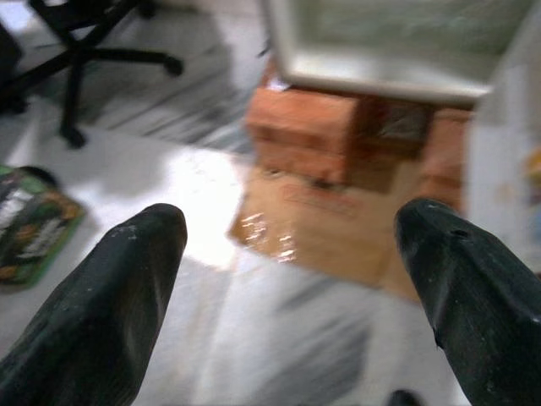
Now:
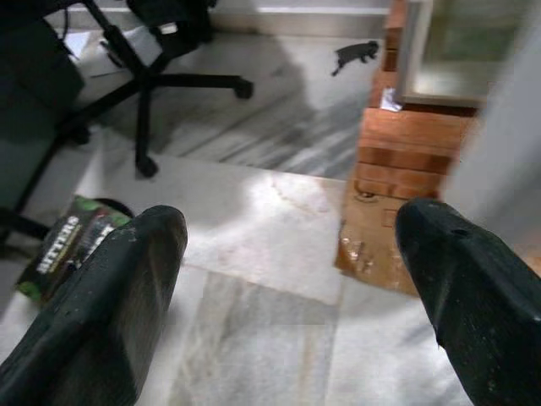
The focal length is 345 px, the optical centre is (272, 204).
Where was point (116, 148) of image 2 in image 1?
[51, 119]
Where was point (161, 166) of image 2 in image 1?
[90, 138]
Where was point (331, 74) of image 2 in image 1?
[258, 56]
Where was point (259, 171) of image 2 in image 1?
[179, 145]
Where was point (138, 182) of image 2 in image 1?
[68, 153]
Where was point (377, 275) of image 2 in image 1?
[266, 245]
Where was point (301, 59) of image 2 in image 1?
[233, 39]
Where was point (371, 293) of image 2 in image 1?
[262, 262]
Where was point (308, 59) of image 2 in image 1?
[239, 39]
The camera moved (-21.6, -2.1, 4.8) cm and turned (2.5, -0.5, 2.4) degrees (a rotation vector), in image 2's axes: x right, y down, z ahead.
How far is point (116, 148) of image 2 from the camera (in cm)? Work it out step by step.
Same point in image 1: (51, 119)
Lens distortion: small
Without the rotation = (51, 119) rotated by (-2.5, 0.5, -2.4) degrees = (54, 144)
Disparity in x = 54 - 116 = -62 px
Pixels from centre = 54 - 272 = -218 px
Depth = (focal length * move right - pixels from centre * move ahead) / disparity = (345 * (-21.6) - (-218) * 4.8) / (-62) = (-7452 - (-1046.4)) / (-62) = -6405.6 / (-62) = 103.3 cm
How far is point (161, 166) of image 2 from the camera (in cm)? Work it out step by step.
Same point in image 1: (90, 138)
Lens distortion: small
Without the rotation = (90, 138) rotated by (-2.5, 0.5, -2.4) degrees = (93, 161)
Disparity in x = 93 - 161 = -68 px
Pixels from centre = 93 - 272 = -179 px
Depth = (focal length * move right - pixels from centre * move ahead) / disparity = (345 * (-21.6) - (-179) * 4.8) / (-68) = (-7452 - (-859.2)) / (-68) = -6592.8 / (-68) = 97.0 cm
